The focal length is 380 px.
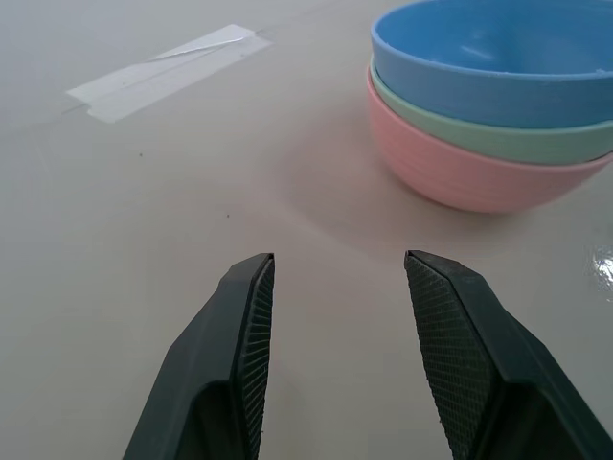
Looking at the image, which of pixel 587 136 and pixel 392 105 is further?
pixel 392 105

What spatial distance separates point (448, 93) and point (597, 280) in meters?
0.12

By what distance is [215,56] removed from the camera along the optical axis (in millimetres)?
342

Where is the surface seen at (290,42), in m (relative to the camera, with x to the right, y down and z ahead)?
(-0.016, -0.185, 0.366)

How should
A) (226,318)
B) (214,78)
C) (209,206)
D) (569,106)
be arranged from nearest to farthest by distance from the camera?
(226,318)
(569,106)
(209,206)
(214,78)

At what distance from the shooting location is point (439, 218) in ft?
0.68

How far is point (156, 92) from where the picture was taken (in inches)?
11.67

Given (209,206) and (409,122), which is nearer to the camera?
(409,122)

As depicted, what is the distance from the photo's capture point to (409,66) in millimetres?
158

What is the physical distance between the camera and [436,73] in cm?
15.0

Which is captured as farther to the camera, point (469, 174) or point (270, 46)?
point (270, 46)

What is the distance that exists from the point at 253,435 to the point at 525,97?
0.15 metres

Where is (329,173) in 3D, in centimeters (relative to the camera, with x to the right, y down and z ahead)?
(1.4, -3.6, 23.3)

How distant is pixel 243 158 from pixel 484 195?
0.14 metres

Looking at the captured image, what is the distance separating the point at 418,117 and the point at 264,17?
314 millimetres

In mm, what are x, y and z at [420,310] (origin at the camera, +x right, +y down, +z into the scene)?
(27, 19, 90)

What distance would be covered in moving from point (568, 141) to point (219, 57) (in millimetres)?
292

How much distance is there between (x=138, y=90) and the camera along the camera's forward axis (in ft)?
0.98

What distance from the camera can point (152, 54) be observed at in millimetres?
340

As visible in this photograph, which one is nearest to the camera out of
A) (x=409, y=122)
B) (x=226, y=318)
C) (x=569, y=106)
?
(x=226, y=318)

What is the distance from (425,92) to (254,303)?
0.421 ft

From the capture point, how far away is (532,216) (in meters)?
0.21

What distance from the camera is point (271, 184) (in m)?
0.23
